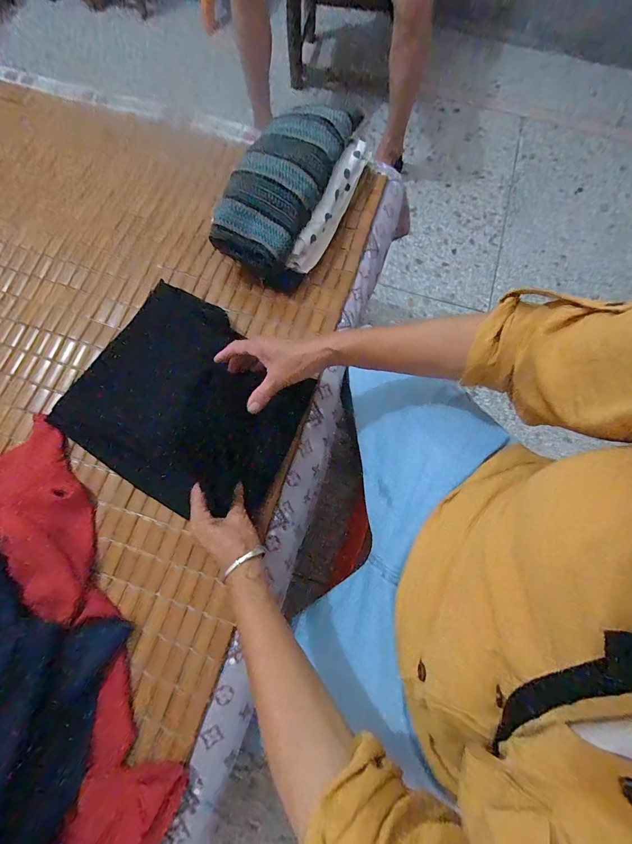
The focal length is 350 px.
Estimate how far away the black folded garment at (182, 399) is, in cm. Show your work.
Edges: (98, 354), (273, 484)
Actual size ≈ 31.2 cm
Apparent size = √((273 − 98)² + (484 − 354)²) = 218 px
Distance = focal length × actual size / apparent size = 350 × 31.2 / 218 = 50.1 cm
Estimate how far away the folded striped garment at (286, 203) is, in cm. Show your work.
Edges: (323, 104), (238, 262)
Actual size ≈ 26.8 cm
Apparent size = √((323 − 238)² + (262 − 104)²) = 179 px
Distance = focal length × actual size / apparent size = 350 × 26.8 / 179 = 52.4 cm
